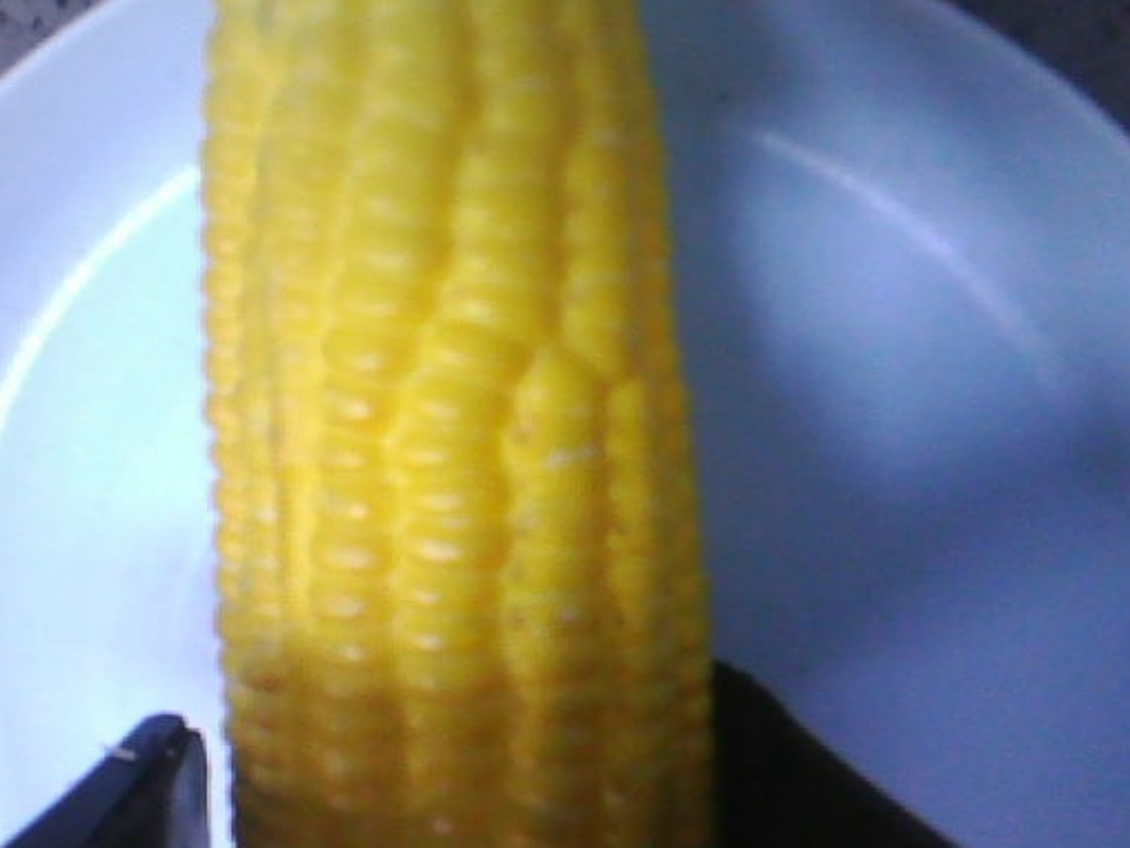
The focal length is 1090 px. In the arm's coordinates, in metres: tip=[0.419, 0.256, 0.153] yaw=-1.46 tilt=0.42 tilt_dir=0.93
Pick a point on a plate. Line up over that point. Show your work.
Plate: at (915, 225)
Spot straight below the gripper: (463, 789)
Gap right in the picture ≈ 0.045 m
Gap up in the picture ≈ 0.057 m
Picture right, in the arm's axes = (cos(yaw), sin(yaw)) = (cos(-1.46), sin(-1.46)) = (0.111, -0.994)
Picture up, in the arm's axes = (-sin(yaw), cos(yaw)) = (0.994, 0.111)
Move = gap right * picture right + gap up * picture up = 0.045 * (0.111, -0.994) + 0.057 * (0.994, 0.111) = (0.062, -0.038) m
Goal = tip + move = (0.419, 0.256) + (0.062, -0.038) = (0.481, 0.218) m
Length of the move = sqrt(0.062^2 + (-0.038)^2) = 0.073 m
Already lined up (within 0.02 m)? 0.073 >= 0.02, so no
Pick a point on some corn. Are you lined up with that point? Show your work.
Corn: at (466, 635)
Spot straight below the gripper: (463, 789)
Gap right in the picture ≈ 0.009 m
Gap up in the picture ≈ 0.022 m
Picture right, in the arm's axes = (cos(yaw), sin(yaw)) = (cos(-1.46), sin(-1.46)) = (0.111, -0.994)
Picture up, in the arm's axes = (-sin(yaw), cos(yaw)) = (0.994, 0.111)
Move = gap right * picture right + gap up * picture up = 0.009 * (0.111, -0.994) + 0.022 * (0.994, 0.111) = (0.023, -0.007) m
Goal = tip + move = (0.419, 0.256) + (0.023, -0.007) = (0.442, 0.249) m
Length of the move = sqrt(0.023^2 + (-0.007)^2) = 0.024 m
Lined up (within 0.02 m)? 0.024 >= 0.02, so no
